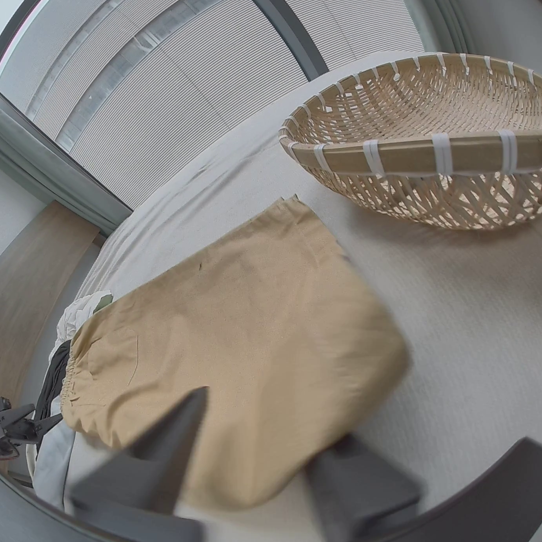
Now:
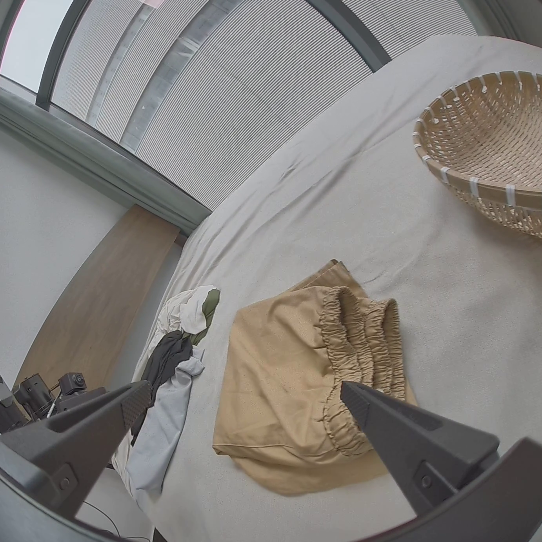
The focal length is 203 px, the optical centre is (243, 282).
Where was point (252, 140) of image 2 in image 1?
[178, 141]
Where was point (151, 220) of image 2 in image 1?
[70, 219]
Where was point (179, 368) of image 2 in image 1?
[66, 379]
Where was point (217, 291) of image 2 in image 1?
[110, 297]
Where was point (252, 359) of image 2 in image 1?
[102, 372]
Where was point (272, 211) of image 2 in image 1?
[171, 212]
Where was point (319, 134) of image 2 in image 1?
[236, 137]
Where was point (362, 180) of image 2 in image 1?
[250, 178]
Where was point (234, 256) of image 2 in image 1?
[131, 259]
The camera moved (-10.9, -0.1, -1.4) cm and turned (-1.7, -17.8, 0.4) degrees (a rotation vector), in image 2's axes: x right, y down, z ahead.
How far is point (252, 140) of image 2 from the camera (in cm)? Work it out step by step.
Same point in image 1: (178, 141)
Lens distortion: too large to triangulate
Depth by eye ≈ 102.2 cm
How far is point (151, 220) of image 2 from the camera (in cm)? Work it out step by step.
Same point in image 1: (70, 219)
Lens distortion: too large to triangulate
Depth by eye ≈ 131.2 cm
